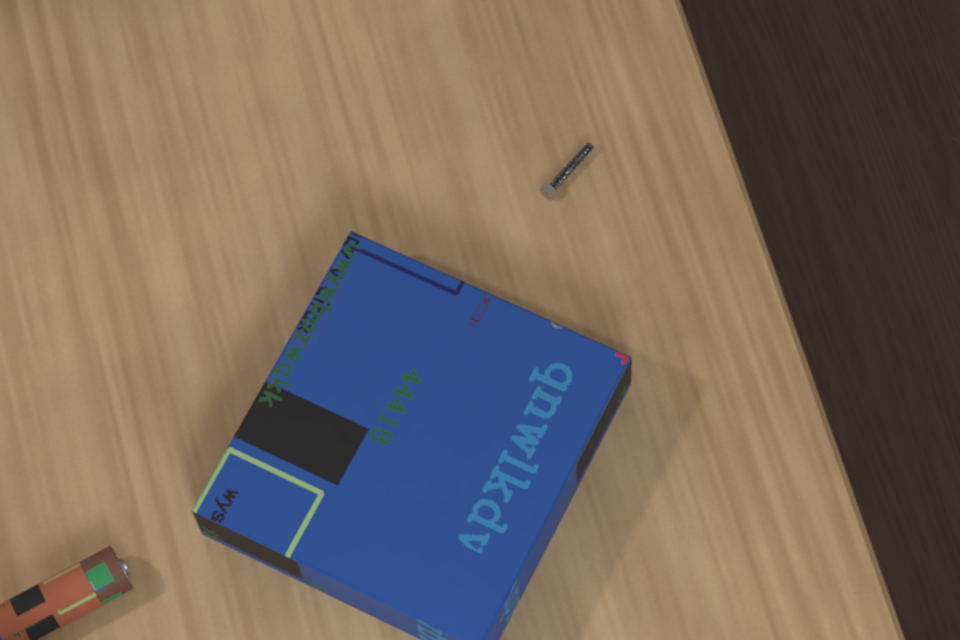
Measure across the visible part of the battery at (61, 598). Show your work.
Actual size: about 1.4 cm
Endpoints: (50, 577), (73, 620)
Size in the image = sqrt((73 - 50)^2 + (620 - 577)^2) = 49 px
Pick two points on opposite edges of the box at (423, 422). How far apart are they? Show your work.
Actual size: about 10.0 cm
Endpoints: (334, 597), (490, 293)
Size in the image = sqrt((490 - 334)^2 + (597 - 293)^2) = 342 px
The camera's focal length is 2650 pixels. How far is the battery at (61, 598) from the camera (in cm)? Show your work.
Distance = focal length * actual size / size in the image = 2650 * 1.4 / 49 = 75.7 cm
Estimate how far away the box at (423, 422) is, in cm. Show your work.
Distance = focal length * actual size / size in the image = 2650 * 10.0 / 342 = 77.5 cm
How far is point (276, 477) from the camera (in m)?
0.760
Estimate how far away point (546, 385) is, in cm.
76.8
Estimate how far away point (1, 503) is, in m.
0.786
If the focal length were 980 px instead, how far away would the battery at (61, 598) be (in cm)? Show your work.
Distance = focal length * actual size / size in the image = 980 * 1.4 / 49 = 28.0 cm
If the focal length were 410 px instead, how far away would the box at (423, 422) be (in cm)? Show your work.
Distance = focal length * actual size / size in the image = 410 * 10.0 / 342 = 12.0 cm
